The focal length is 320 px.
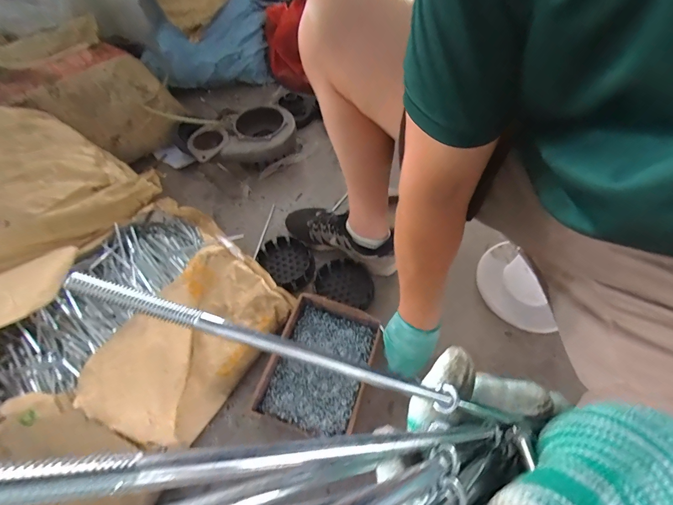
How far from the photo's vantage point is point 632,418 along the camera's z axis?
112 millimetres

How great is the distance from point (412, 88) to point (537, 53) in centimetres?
10.4

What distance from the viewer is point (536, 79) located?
0.233m

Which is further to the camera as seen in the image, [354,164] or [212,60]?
[212,60]

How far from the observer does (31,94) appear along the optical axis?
678 mm

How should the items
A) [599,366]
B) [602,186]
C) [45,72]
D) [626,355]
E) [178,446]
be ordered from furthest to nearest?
1. [45,72]
2. [178,446]
3. [599,366]
4. [626,355]
5. [602,186]

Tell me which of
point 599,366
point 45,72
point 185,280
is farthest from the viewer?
point 45,72

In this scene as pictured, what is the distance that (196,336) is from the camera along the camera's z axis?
60.4 cm

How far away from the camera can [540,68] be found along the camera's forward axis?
0.222 meters

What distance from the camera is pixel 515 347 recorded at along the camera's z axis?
64.4 cm

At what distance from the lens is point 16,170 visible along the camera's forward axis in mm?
623

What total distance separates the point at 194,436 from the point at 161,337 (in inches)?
7.19

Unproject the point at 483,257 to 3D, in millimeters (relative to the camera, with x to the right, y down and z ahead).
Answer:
(346, 11, 747)

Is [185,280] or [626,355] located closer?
[626,355]

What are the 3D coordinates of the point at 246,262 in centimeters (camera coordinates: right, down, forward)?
(-19.6, 2.1, 69.5)

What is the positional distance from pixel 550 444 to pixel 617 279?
0.968ft

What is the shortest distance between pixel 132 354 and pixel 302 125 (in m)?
0.747

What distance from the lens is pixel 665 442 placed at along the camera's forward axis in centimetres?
10.4

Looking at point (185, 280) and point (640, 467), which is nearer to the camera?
point (640, 467)

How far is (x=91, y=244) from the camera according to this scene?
0.686 metres

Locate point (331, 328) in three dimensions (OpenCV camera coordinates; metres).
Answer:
(-0.010, 0.153, 0.644)

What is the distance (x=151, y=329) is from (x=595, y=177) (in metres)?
0.640

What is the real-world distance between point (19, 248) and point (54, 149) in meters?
0.217
